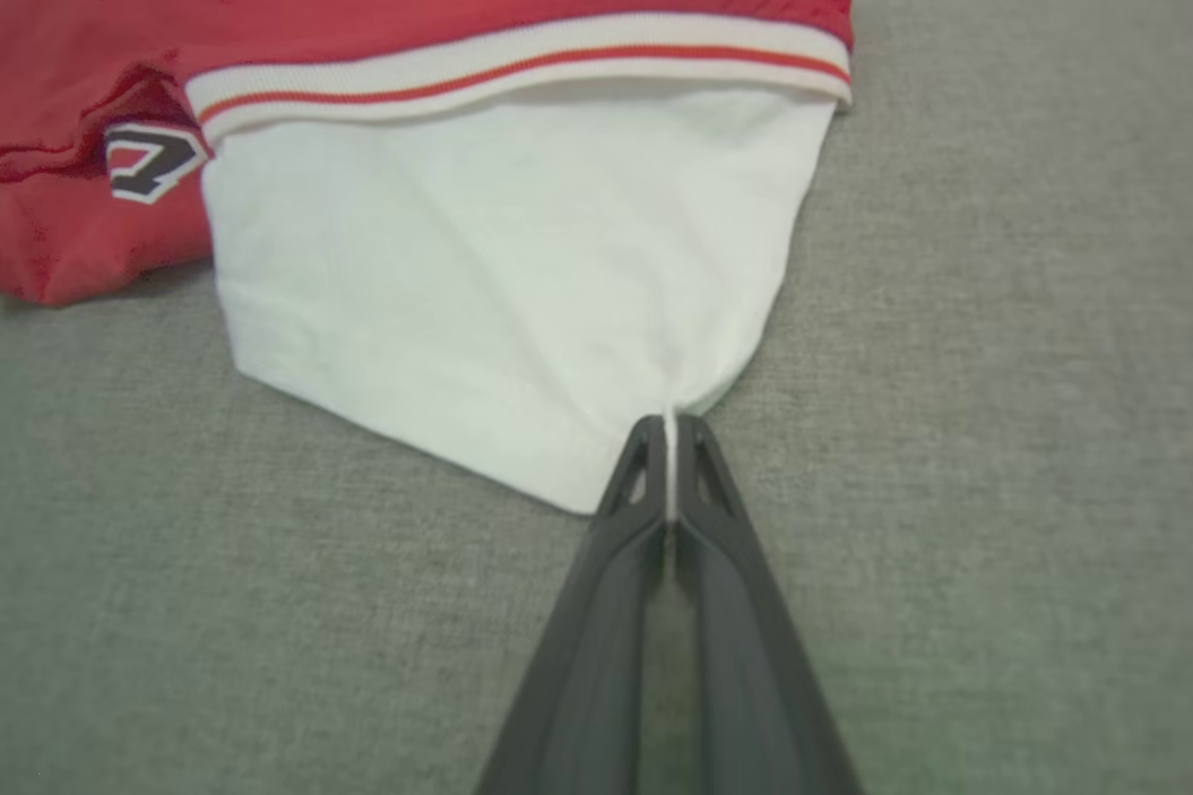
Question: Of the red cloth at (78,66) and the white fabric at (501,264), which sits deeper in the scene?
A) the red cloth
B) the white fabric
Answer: A) the red cloth

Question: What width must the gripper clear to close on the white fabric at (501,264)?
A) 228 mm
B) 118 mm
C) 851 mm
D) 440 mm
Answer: B) 118 mm

